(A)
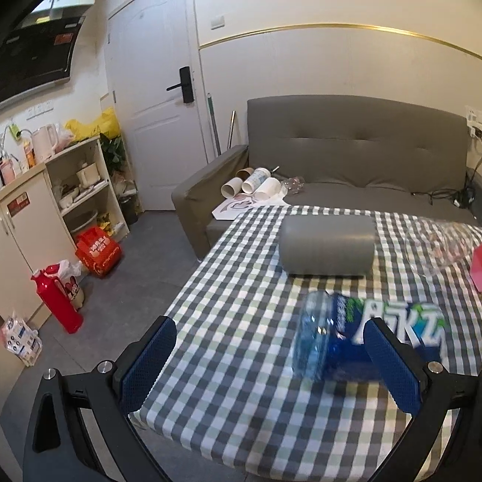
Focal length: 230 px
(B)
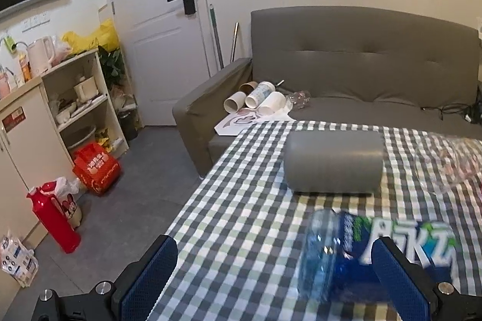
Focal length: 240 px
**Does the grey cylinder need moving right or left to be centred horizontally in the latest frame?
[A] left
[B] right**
[A] left

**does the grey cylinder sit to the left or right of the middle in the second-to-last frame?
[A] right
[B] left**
[A] right

